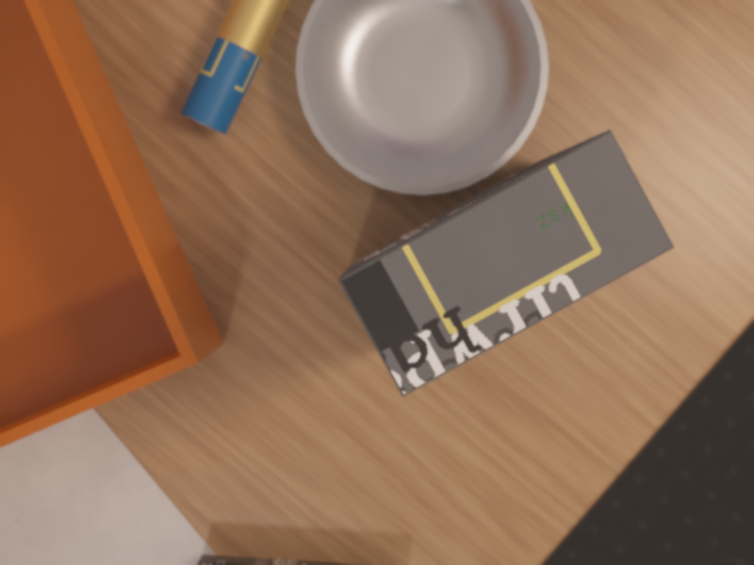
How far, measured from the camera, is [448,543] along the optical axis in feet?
1.704

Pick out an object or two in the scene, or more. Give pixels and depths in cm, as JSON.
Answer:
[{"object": "bowl", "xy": [421, 87], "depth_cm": 50.7}]

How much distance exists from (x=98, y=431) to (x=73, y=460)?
17 millimetres

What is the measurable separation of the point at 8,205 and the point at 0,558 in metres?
0.154

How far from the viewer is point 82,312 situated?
0.511 m

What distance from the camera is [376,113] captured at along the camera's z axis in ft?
1.665

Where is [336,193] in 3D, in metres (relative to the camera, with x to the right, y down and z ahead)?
(-0.017, -0.038, 0.513)

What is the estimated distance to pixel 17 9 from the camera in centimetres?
50.5

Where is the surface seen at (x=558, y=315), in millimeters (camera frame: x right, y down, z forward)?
(78, 14, 515)

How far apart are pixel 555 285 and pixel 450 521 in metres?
0.197

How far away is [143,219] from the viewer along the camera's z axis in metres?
0.454

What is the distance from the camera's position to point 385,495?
1.701 feet

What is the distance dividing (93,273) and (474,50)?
0.188 m

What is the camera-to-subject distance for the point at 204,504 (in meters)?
0.518

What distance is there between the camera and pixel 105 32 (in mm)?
510
